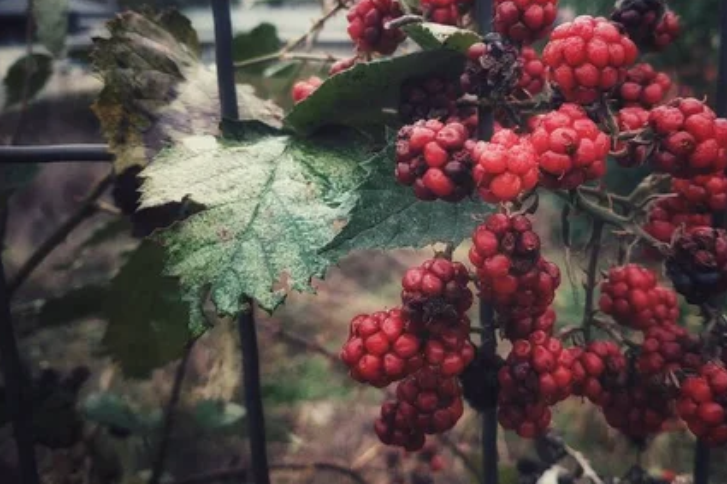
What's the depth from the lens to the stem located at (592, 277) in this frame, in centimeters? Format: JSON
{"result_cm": 18.6}
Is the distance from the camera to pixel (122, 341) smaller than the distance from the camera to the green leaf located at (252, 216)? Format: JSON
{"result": false}
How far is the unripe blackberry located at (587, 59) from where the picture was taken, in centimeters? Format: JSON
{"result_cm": 15.6}
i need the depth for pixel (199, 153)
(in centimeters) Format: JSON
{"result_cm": 16.5}
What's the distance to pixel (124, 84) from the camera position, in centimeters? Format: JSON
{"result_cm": 18.3}
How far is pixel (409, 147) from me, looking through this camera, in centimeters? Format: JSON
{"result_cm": 15.1}
